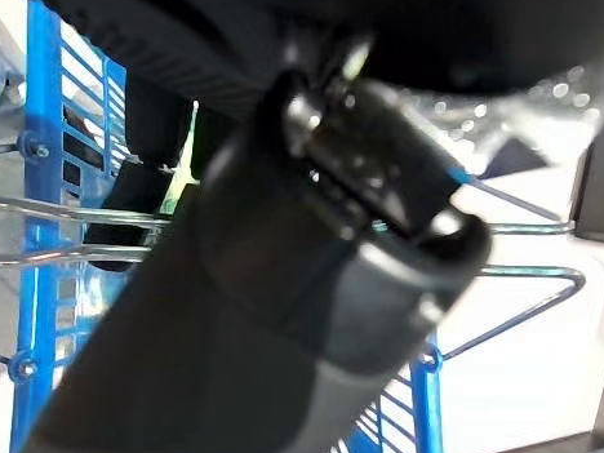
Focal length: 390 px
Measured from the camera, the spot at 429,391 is 9.0 inches away.
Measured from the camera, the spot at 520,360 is 35.3 inches away.
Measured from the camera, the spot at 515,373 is 35.1 inches away.
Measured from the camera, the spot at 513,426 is 35.9 inches away.
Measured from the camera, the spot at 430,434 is 9.0 inches away.
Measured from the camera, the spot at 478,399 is 33.2 inches away.
